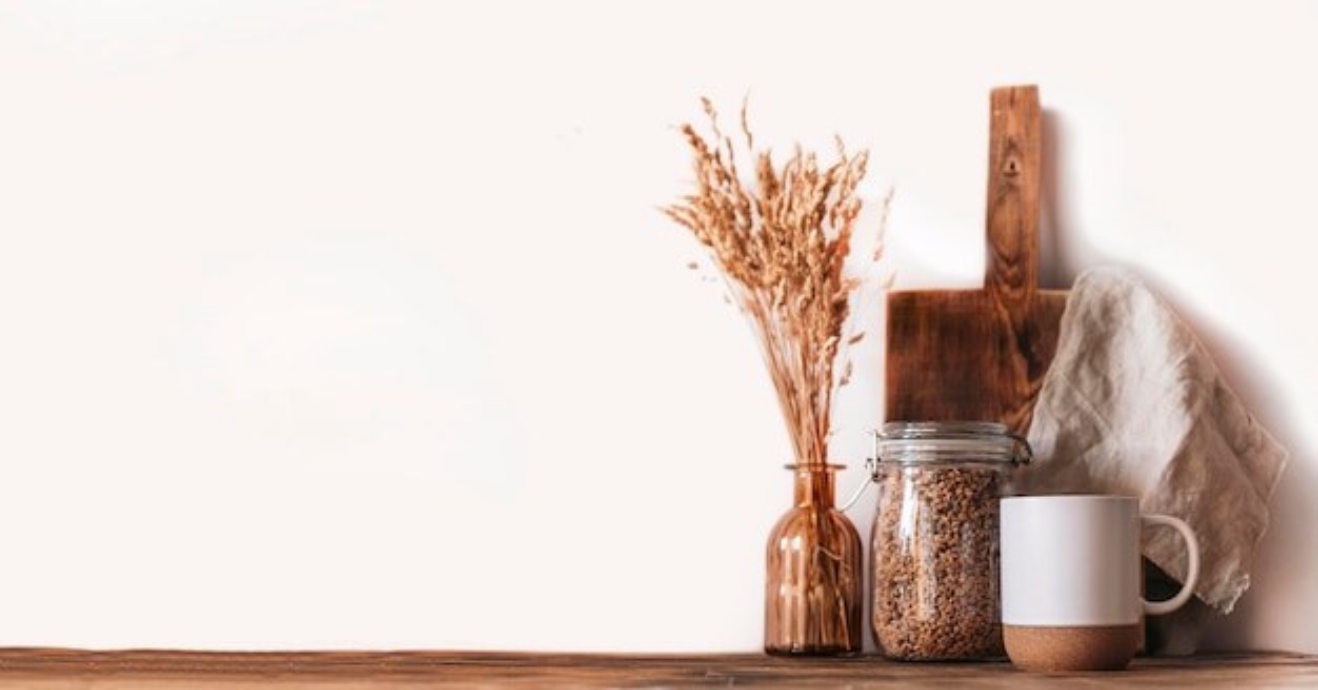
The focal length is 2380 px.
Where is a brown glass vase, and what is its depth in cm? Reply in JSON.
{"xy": [813, 573], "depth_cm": 153.2}
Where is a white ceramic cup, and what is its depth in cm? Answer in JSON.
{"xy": [1079, 579], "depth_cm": 141.6}
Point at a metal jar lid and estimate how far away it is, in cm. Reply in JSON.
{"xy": [950, 442], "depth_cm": 148.9}
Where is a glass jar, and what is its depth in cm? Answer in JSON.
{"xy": [940, 537], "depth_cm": 147.2}
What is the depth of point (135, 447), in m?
1.660
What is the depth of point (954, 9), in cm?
165.3
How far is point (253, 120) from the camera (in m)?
1.689
